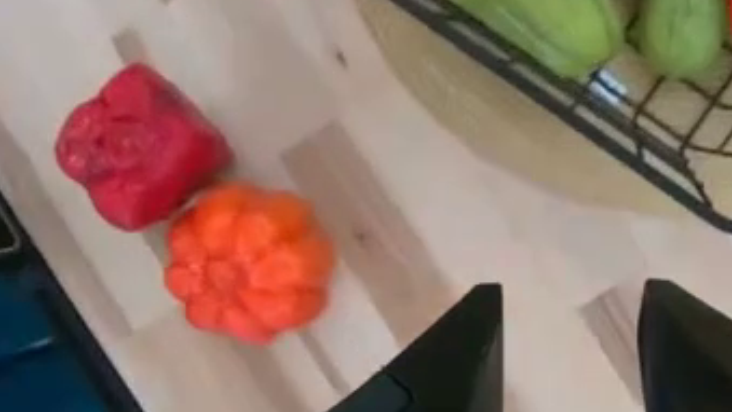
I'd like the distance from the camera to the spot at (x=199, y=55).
15.4 inches.
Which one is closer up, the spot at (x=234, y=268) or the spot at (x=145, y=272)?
The spot at (x=234, y=268).
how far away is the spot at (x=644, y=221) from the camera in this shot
13.5 inches.
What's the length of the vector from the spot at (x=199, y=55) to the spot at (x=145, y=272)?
4.8 inches.
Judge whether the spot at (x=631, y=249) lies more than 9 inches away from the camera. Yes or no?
Yes.
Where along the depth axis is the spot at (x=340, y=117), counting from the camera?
14.8 inches.
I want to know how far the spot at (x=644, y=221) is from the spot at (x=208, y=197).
8.4 inches.
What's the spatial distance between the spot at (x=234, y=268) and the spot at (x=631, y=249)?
7.7 inches.
